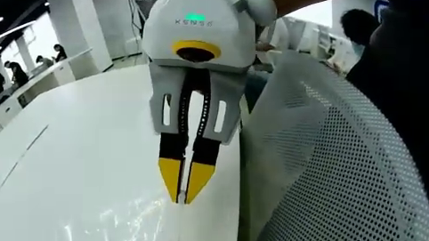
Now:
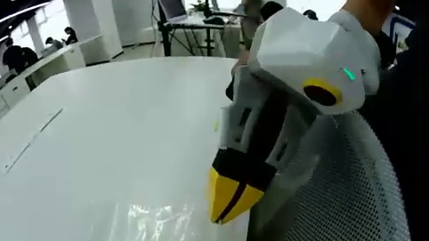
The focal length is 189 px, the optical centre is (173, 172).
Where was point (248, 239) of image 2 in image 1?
[242, 238]
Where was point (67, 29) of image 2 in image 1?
[56, 46]
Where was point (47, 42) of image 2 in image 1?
[38, 60]
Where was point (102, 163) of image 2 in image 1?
[85, 173]
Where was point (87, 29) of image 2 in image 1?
[75, 45]
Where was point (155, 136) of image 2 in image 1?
[136, 141]
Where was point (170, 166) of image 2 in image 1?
[152, 169]
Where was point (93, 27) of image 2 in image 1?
[80, 42]
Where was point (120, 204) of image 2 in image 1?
[104, 213]
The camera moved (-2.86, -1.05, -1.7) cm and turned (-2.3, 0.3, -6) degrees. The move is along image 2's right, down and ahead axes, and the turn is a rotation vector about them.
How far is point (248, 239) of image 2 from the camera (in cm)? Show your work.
Match in image 1: (242, 238)
Lens distortion: too large to triangulate
Estimated depth ≈ 23.9 cm
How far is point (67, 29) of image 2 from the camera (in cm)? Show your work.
Match in image 1: (56, 46)
Lens distortion: too large to triangulate
Estimated depth ≈ 331.4 cm
